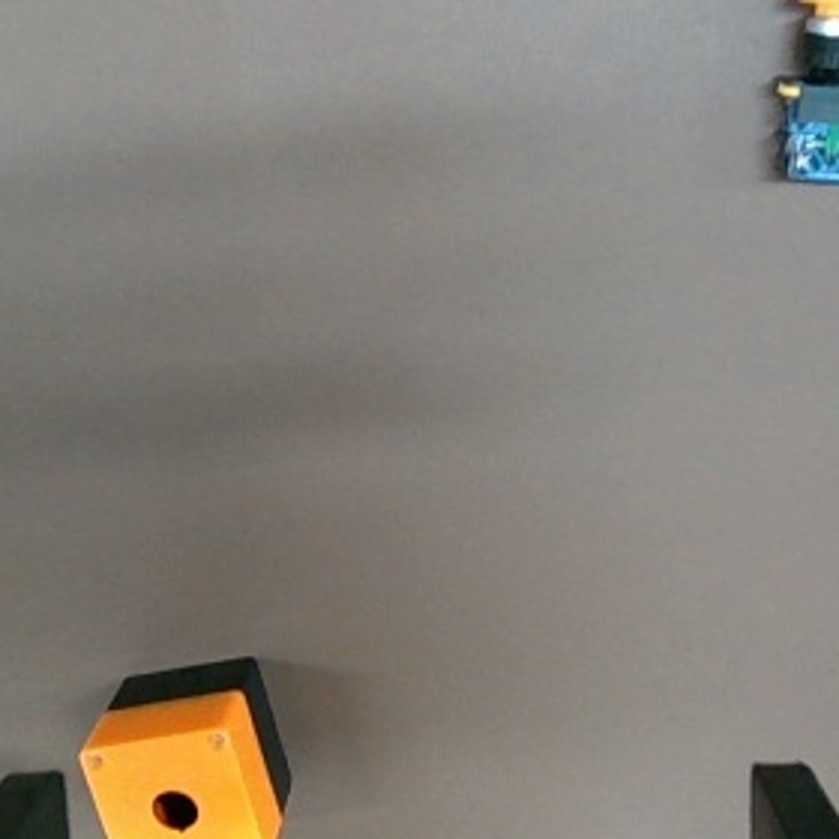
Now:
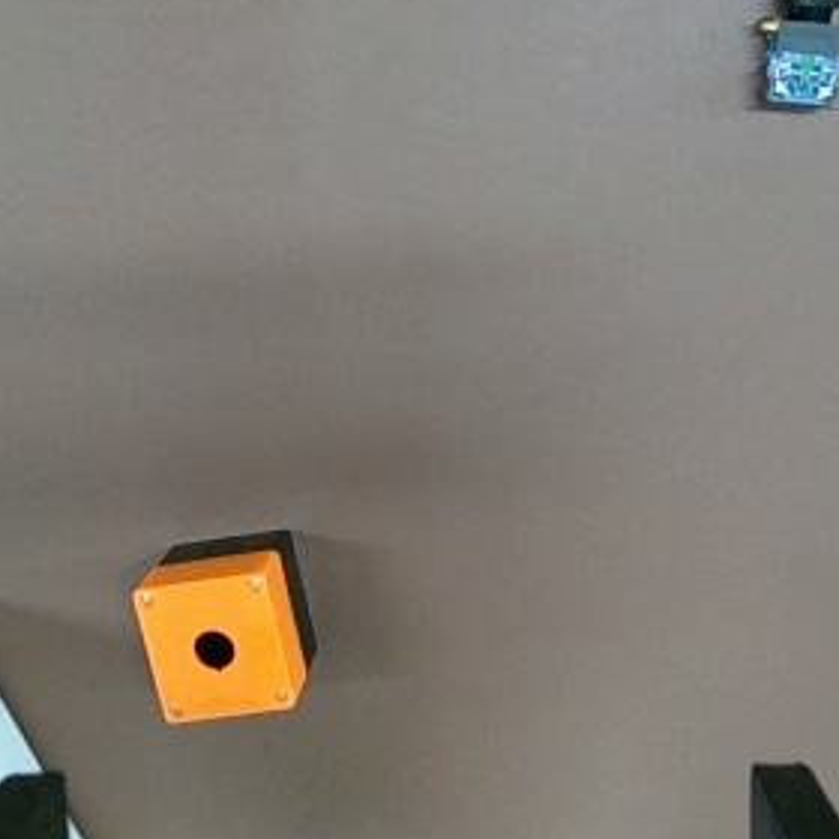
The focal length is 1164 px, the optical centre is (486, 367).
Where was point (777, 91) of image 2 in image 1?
[799, 166]
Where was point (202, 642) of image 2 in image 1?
[161, 803]
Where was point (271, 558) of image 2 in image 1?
[234, 701]
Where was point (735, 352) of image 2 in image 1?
[751, 451]
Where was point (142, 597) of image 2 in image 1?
[90, 757]
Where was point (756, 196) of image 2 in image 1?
[774, 278]
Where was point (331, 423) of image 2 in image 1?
[296, 542]
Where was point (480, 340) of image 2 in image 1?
[462, 446]
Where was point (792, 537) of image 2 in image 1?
[816, 647]
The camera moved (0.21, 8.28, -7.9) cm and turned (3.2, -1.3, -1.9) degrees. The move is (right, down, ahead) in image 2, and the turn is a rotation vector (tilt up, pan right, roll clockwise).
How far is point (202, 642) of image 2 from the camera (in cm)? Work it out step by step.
Same point in image 1: (161, 803)
Lens distortion: small
With the camera's turn undone = (161, 803) rotated by (-3.2, 1.3, 1.9) degrees = (167, 865)
Shift in y = 865 − 642 = 223 px
Pixels from centre = 865 − 367 = 498 px
Depth = (focal length × move down − pixels from centre × move ahead) ÷ shift = (1164 × 8.28 − 498 × (-7.9)) ÷ 223 = (9637.92 − (-3934.2)) ÷ 223 = 13572.12 ÷ 223 = 60.9 cm
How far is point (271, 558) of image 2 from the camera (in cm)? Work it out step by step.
Same point in image 1: (234, 701)
Lens distortion: small
With the camera's turn undone = (234, 701) rotated by (-3.2, 1.3, 1.9) degrees = (245, 762)
Shift in y = 762 − 558 = 204 px
Pixels from centre = 762 − 367 = 395 px
Depth = (focal length × move down − pixels from centre × move ahead) ÷ shift = (1164 × 8.28 − 395 × (-7.9)) ÷ 204 = (9637.92 − (-3120.5)) ÷ 204 = 12758.42 ÷ 204 = 62.5 cm
